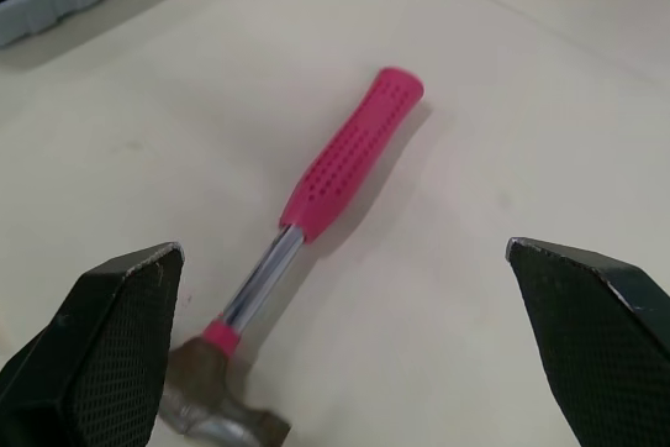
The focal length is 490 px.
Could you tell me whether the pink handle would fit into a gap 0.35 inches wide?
No.
